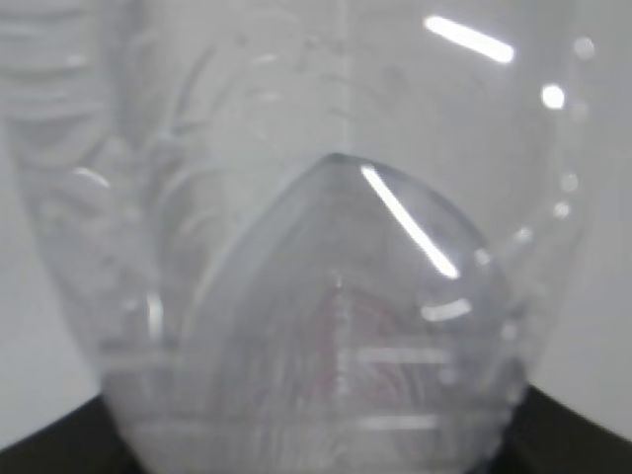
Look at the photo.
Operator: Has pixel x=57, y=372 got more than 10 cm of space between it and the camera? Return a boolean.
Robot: True
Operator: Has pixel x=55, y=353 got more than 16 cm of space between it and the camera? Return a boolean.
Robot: True
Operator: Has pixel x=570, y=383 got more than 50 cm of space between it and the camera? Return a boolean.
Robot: False
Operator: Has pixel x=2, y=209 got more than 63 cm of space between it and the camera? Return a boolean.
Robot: False
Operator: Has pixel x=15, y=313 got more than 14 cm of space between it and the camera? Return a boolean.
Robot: True
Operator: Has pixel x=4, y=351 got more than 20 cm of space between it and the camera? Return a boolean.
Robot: True
